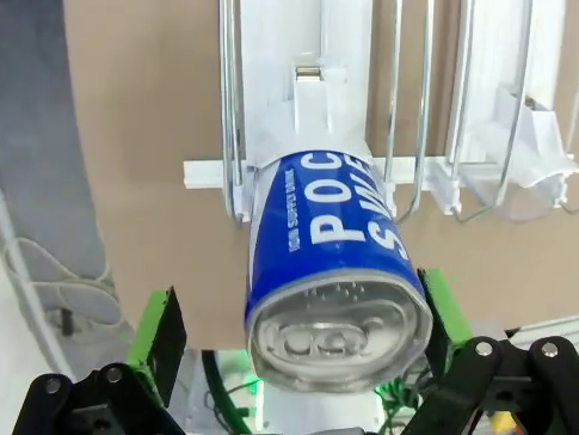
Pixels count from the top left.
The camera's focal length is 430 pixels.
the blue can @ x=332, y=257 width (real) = 1.8 in
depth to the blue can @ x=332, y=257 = 4.2 in
